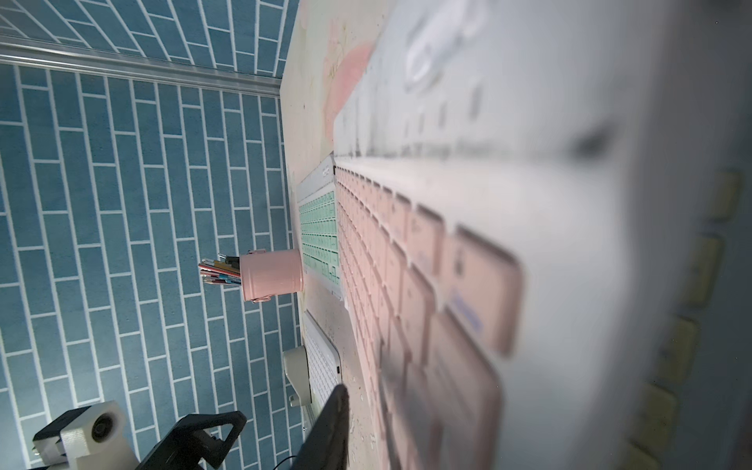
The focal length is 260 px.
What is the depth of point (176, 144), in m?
0.587
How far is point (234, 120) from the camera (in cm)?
63.1
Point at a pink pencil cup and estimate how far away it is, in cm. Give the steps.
Pixel: (270, 271)
Edges: (268, 252), (274, 295)
Size in pixels = √((274 - 268)² + (295 - 252)²) = 43 px
Real size ≈ 8.4 cm
Distance = focal length · real size / size in pixels = 260 · 8.4 / 43 = 50.8 cm
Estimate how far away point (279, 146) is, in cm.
68.0
